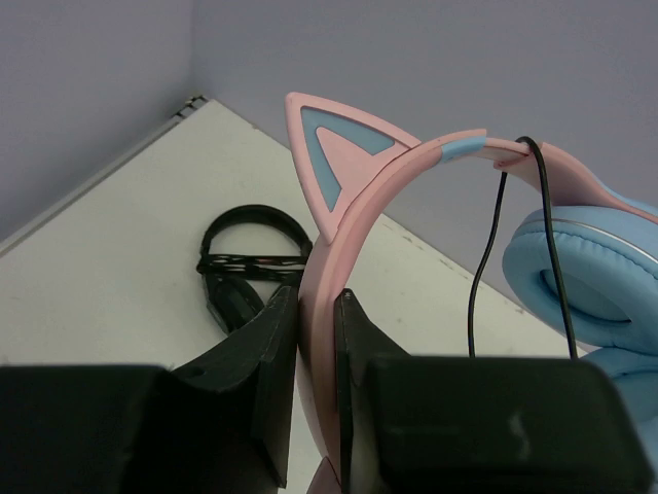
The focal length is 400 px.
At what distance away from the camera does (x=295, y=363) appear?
0.429 ft

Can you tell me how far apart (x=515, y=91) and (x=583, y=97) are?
7.0 cm

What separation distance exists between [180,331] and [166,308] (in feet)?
0.12

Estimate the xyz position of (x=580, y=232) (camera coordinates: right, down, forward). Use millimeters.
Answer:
(112, -9, 180)

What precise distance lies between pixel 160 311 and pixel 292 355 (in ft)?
1.41

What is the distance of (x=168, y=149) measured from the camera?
0.62 metres

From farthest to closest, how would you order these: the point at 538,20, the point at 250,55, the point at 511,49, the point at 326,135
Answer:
the point at 250,55
the point at 511,49
the point at 538,20
the point at 326,135

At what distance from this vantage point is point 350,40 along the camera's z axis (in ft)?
1.68

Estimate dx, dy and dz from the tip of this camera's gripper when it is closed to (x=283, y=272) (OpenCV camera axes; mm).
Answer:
(-61, 11, 400)

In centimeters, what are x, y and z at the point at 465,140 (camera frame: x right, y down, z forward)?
(5.3, -4.4, 15.8)

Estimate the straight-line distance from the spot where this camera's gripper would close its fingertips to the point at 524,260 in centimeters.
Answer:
11.6

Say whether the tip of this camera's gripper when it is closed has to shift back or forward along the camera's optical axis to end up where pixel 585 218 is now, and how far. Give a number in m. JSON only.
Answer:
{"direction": "forward", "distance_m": 0.032}

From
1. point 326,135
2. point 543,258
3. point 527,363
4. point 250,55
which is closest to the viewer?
point 527,363

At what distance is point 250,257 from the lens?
20.93 inches

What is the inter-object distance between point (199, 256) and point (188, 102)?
30.2 centimetres

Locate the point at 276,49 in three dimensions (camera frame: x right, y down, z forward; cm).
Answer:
(-8.0, -29.0, 57.3)

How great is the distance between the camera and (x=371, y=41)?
1.638 feet

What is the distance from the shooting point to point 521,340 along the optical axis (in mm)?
660

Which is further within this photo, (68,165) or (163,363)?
(68,165)

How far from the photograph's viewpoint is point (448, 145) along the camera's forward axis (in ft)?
0.51

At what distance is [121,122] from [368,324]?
617 millimetres

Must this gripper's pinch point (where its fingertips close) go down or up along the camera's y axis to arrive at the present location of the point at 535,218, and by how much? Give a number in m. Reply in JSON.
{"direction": "up", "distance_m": 0.033}

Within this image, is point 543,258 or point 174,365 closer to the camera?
point 543,258

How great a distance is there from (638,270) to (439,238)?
1.690 feet

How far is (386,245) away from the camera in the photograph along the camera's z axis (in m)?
0.66

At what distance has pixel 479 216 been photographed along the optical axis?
0.61 m
